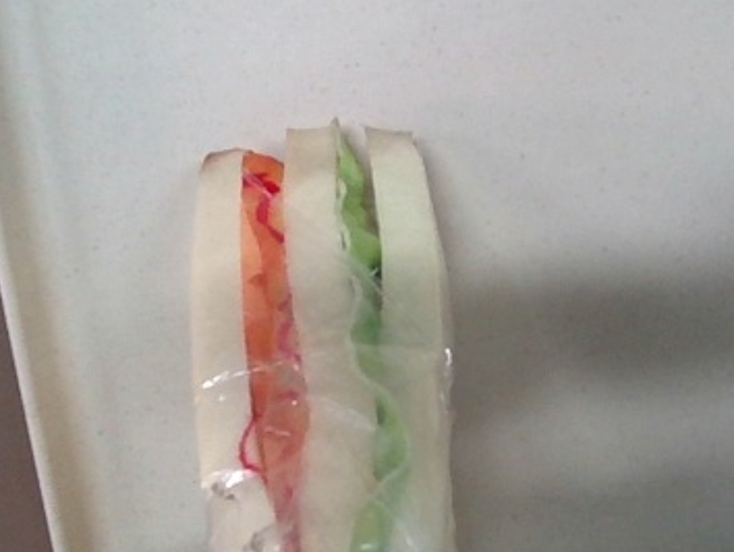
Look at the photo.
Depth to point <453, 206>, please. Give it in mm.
193
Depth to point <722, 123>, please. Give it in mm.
185
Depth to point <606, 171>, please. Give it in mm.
189
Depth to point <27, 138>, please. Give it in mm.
199
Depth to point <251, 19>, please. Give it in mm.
192
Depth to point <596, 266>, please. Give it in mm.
192
